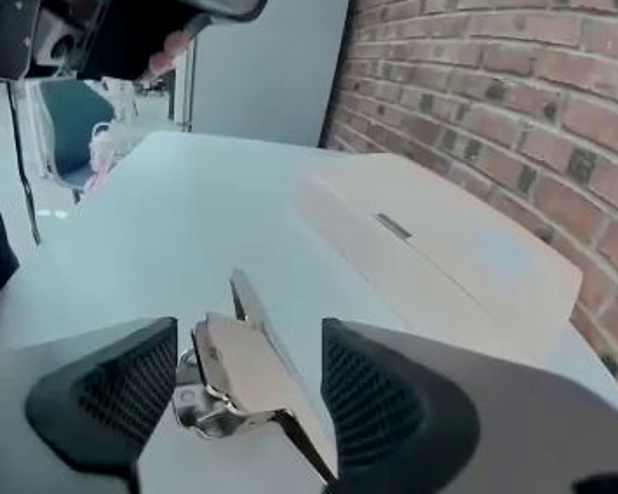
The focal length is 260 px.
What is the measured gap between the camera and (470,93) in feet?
1.460

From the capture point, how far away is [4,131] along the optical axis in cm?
137.9

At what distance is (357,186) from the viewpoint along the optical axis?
30.4cm

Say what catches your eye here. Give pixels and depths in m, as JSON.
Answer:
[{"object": "white table", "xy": [187, 197], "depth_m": 0.307}]

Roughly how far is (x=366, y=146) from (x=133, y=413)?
864 millimetres

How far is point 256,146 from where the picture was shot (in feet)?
1.792

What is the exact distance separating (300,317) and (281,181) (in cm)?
26.0

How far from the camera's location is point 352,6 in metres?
0.779

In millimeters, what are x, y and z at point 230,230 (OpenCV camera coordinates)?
(-84, -16, 279)

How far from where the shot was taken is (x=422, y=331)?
229 millimetres

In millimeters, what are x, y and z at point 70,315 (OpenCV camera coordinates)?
(-164, 59, 142)

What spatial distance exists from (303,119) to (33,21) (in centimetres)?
99.4

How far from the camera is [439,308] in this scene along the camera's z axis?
0.215 meters

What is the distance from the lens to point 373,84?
74.8 cm

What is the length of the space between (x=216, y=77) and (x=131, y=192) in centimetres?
70.6

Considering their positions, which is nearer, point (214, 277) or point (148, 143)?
point (214, 277)

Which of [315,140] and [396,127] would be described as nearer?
[396,127]

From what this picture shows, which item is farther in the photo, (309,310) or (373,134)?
(373,134)
